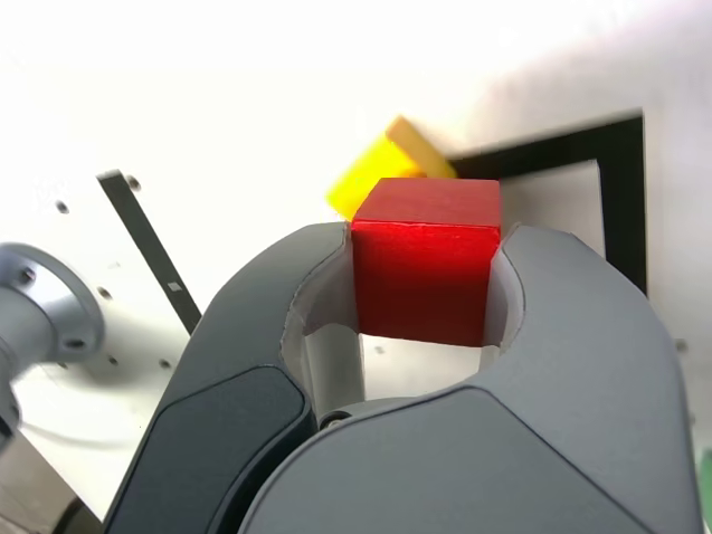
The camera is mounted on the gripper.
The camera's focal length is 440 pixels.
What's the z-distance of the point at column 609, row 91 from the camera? 0.182 m
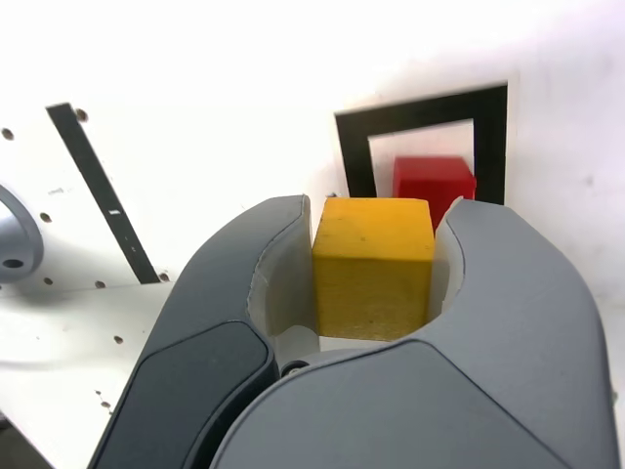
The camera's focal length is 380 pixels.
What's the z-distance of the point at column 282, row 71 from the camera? 0.223 m
